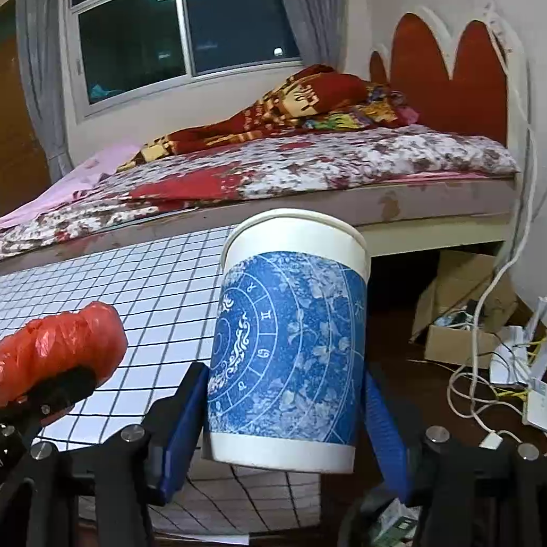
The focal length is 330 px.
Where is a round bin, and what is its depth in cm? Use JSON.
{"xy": [289, 333], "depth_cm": 9.6}
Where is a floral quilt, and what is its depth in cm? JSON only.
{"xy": [268, 168], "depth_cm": 76.8}
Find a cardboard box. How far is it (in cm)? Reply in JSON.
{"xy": [463, 278], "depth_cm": 94.3}
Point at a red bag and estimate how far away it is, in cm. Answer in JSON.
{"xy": [88, 338], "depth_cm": 14.5}
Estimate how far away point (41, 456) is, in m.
0.058
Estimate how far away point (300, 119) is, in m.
1.399
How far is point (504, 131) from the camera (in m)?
0.727
